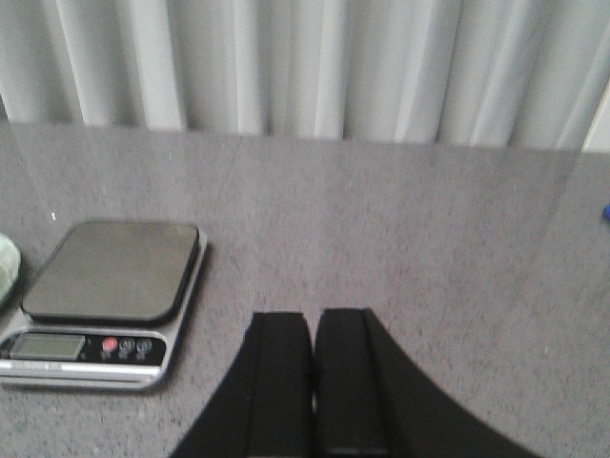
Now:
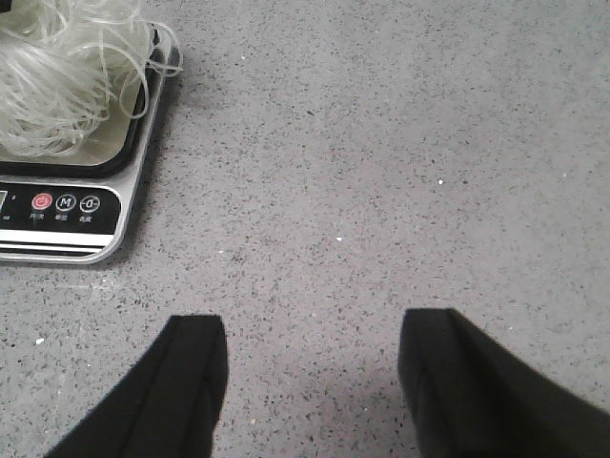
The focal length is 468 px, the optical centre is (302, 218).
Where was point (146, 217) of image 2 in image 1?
[181, 358]
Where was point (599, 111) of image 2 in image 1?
[516, 284]
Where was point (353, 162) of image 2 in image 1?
hidden
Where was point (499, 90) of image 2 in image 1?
[442, 269]
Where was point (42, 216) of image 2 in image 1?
[109, 354]
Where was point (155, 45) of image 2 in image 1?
[197, 239]
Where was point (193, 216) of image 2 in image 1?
[216, 357]
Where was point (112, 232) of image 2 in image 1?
[159, 366]
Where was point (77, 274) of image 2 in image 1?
[128, 400]
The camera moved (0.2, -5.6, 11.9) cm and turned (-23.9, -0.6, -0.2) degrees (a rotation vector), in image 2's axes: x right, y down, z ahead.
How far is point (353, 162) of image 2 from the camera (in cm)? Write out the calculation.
Match in image 1: hidden, so can't triangulate
Depth by eye ≈ 34.2 cm
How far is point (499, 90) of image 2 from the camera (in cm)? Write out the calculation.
Match in image 1: (442, 269)
Lens distortion: small
Corrected for the turn = (442, 269) rotated by (23.9, 0.6, 0.2) degrees = (454, 69)
Disparity in x = 454 - 499 = -45 px
Pixels from centre = 454 - 302 = 152 px
Depth = (focal length × move right - pixels from centre × move ahead) / disparity = (468 × 0.2 - 152 × 11.9) / (-45) = (93.6 - 1808.8) / (-45) = -1715.2 / (-45) = 38.1 cm
